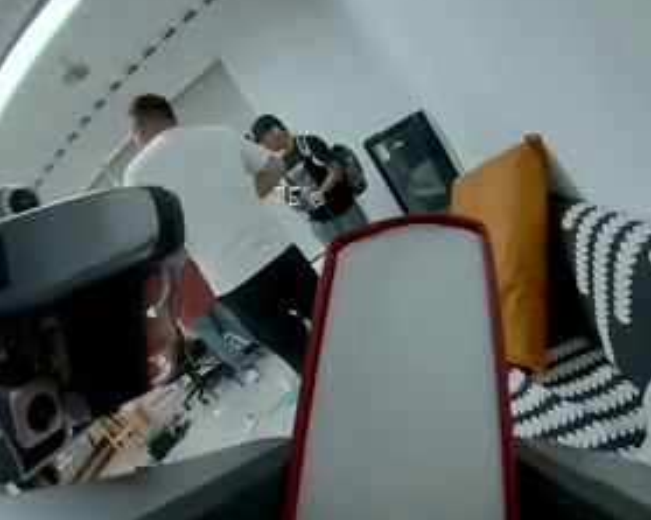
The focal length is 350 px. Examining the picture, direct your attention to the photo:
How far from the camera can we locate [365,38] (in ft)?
7.005

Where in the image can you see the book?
(390, 381)

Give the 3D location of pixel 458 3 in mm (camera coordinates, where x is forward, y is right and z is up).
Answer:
(643, 261, 570)

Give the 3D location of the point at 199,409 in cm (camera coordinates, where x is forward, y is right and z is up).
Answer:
(309.2, -117.9, -132.3)

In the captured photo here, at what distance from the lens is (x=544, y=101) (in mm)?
543

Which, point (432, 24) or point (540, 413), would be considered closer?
point (540, 413)

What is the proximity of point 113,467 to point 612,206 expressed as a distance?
440.6 centimetres

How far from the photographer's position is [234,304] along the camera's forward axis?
133.1cm

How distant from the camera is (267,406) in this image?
2.289 meters

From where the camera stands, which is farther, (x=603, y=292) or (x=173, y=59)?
(x=173, y=59)

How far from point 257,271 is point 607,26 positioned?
122.1 centimetres

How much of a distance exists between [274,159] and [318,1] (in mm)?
1978

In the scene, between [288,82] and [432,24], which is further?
[288,82]

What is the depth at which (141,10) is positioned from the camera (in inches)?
88.50

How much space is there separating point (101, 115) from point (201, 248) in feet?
9.305

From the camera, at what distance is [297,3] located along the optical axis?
259.9 centimetres

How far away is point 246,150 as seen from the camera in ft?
4.570

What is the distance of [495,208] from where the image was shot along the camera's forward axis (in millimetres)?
703
